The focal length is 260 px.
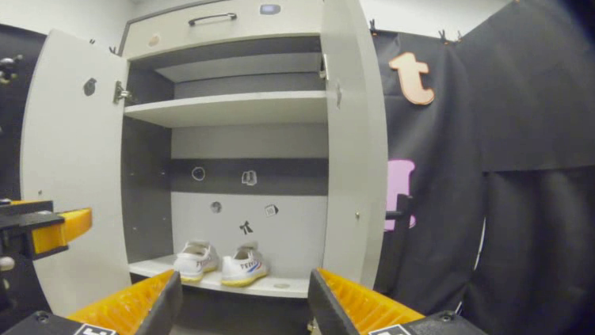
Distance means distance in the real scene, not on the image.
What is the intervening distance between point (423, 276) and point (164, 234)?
3.439 feet

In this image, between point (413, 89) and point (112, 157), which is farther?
point (413, 89)

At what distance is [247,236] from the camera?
28.18 inches

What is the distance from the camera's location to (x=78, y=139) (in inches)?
13.58

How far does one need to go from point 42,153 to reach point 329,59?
0.520m

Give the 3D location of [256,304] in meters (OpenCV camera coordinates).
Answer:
(-0.103, 0.467, 0.656)

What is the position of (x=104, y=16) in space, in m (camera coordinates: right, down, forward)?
(-1.130, -1.138, 0.976)

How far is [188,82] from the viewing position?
0.735 m

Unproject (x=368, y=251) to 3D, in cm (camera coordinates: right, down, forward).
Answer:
(6.5, 8.2, 20.9)

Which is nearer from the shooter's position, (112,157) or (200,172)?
(112,157)

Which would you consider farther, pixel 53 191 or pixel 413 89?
pixel 413 89

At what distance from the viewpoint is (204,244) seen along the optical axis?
55.2cm

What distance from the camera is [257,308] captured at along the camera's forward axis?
2.078ft

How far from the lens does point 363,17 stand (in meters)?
0.209

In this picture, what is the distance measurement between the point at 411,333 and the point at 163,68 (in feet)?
2.504

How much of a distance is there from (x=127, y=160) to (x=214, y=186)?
27.8cm

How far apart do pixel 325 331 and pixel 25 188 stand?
45.5 cm

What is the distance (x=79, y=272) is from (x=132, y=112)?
0.423 meters

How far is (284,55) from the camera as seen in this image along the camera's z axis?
586 millimetres

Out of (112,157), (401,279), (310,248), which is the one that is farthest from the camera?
(401,279)

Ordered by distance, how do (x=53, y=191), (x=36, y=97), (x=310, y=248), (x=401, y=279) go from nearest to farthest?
(x=36, y=97), (x=53, y=191), (x=310, y=248), (x=401, y=279)

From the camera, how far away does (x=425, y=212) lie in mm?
935

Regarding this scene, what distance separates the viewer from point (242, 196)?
72.0 cm
